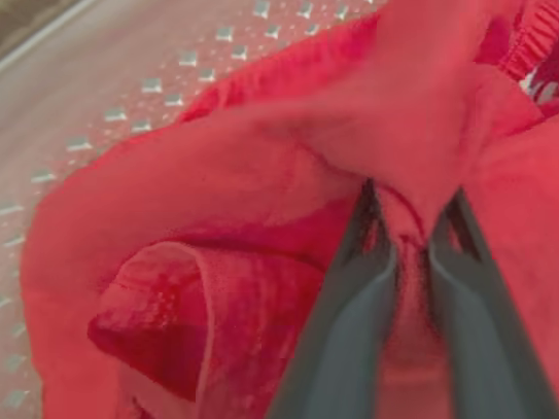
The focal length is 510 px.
Relative to the camera, is pixel (61, 70) farther off than pixel (256, 20)? Reply YES or NO. NO
Using depth, how far is pixel (21, 152) from pixel (277, 28)? No need to be exact. Tell me briefly. Looks like 0.08 m.
Pixel (9, 85) or pixel (277, 28): which one is nearer the camera? Answer in a sentence. Pixel (9, 85) is closer.
